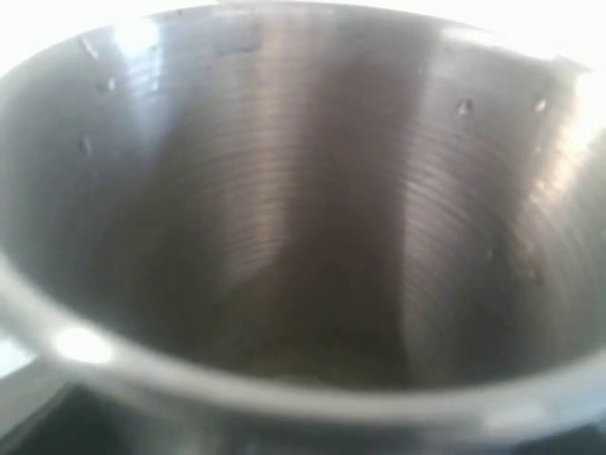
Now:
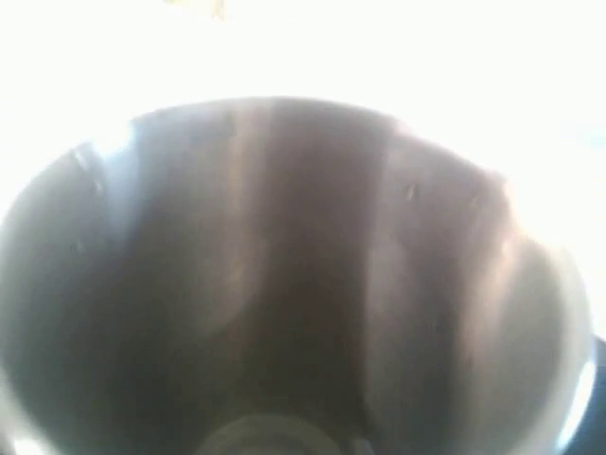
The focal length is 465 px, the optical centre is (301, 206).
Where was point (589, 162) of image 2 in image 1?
out of view
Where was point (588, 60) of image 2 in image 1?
out of view
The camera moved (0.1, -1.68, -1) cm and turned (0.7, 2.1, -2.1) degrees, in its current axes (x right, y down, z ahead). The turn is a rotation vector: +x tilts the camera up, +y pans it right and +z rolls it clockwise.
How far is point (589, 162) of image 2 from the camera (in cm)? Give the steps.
Same point in image 1: out of view, so can't triangulate
Estimated depth ≈ 33.8 cm
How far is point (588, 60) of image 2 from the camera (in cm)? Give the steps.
Same point in image 1: out of view, so can't triangulate
Estimated depth ≈ 38.0 cm
